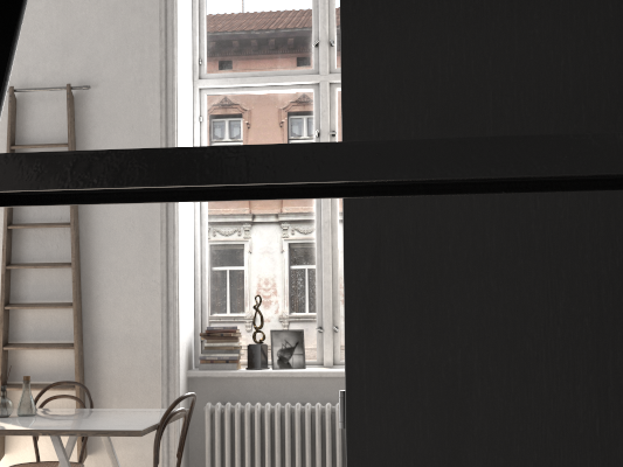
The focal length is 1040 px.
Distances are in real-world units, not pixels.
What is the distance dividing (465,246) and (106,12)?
5.85m

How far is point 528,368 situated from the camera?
1157 mm

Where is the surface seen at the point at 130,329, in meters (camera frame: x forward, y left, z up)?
(6.47, 1.14, -0.61)

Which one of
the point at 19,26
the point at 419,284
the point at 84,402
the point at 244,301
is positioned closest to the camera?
the point at 19,26

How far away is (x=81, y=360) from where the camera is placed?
21.1 feet

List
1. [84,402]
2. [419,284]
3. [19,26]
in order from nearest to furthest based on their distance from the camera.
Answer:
[19,26] < [419,284] < [84,402]

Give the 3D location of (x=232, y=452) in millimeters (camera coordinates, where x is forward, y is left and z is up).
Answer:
(6537, 506, -1393)

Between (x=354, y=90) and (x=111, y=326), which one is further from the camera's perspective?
(x=111, y=326)

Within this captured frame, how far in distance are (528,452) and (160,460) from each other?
549 cm

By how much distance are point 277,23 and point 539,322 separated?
611 centimetres

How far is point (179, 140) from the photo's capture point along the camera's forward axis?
6557 millimetres

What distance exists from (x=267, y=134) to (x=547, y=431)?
19.5 ft

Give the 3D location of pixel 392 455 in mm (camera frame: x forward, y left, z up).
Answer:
(1161, -90, -249)

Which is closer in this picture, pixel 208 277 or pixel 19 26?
pixel 19 26

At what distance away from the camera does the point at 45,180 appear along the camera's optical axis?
0.59m

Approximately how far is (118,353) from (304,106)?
81.0 inches

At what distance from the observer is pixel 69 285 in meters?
6.52

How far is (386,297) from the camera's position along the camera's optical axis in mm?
1177

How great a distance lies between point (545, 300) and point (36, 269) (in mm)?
5755

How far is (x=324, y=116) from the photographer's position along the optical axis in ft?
22.7

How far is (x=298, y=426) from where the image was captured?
6419 mm

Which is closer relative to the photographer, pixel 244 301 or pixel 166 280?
pixel 166 280

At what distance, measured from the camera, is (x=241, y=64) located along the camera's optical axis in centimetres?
706
